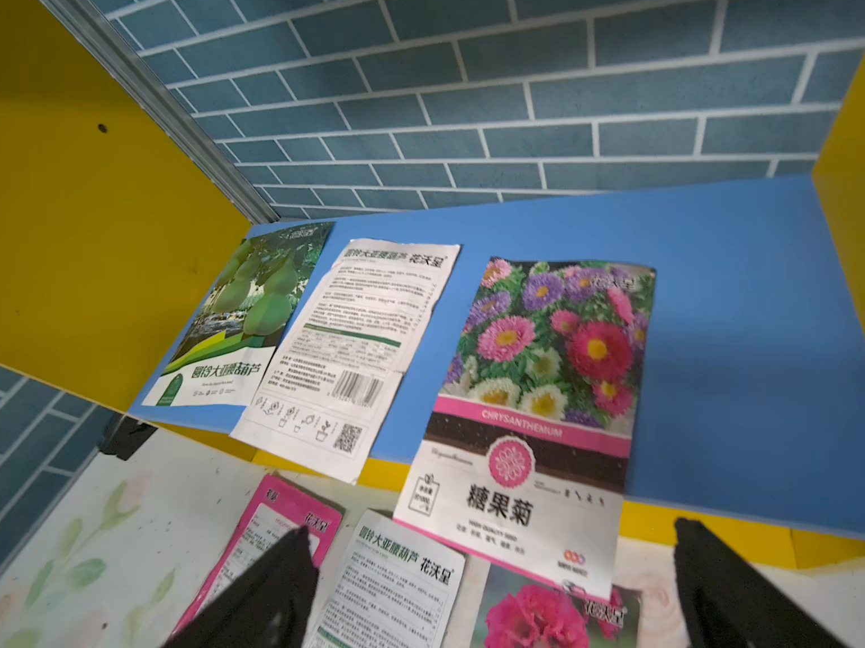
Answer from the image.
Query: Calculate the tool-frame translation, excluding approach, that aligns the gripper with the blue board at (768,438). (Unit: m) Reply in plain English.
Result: To center the blue board at (768,438) on the tool axis, the gripper moves 0.13 m right and 0.04 m down.
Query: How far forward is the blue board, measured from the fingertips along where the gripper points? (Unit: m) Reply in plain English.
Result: That'd be 0.07 m.
